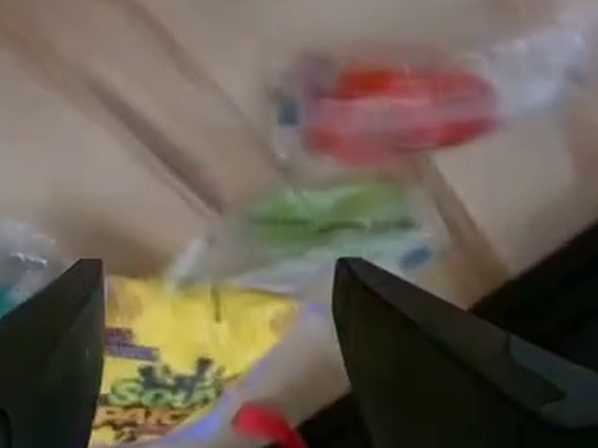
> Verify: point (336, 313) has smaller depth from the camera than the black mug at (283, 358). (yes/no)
not visible
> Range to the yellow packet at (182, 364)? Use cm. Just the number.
15.7
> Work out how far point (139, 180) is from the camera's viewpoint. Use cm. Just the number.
14.2
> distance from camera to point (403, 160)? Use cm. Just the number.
16.9
